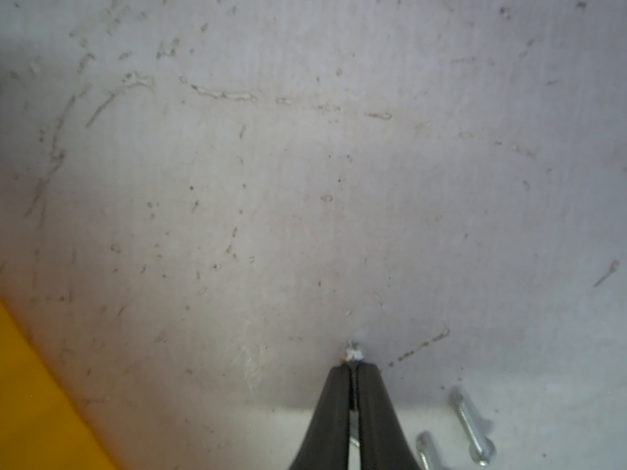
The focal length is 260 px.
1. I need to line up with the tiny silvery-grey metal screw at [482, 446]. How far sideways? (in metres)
0.052 metres to the right
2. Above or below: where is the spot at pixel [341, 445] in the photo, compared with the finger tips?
below
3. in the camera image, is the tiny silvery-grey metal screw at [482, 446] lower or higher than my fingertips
lower
